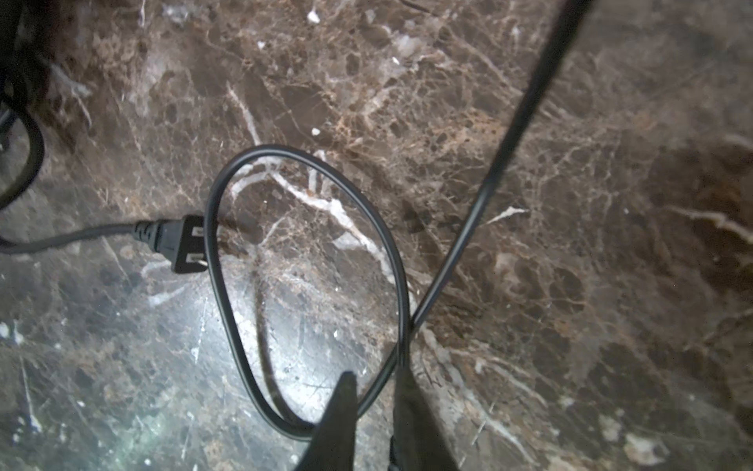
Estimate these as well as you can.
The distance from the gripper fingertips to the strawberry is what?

Not in frame

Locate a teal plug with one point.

No teal plug in view

